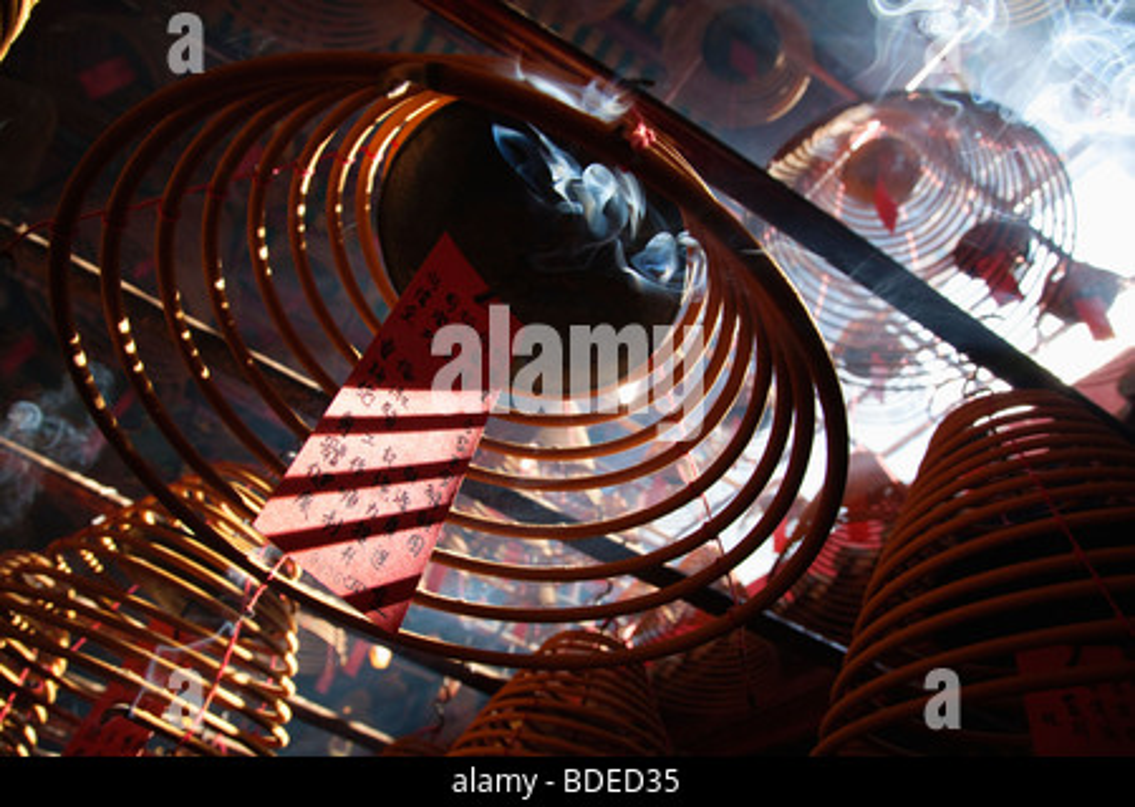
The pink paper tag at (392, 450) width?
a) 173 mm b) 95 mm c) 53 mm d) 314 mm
b
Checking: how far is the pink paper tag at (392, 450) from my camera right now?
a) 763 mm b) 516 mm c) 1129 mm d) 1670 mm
b
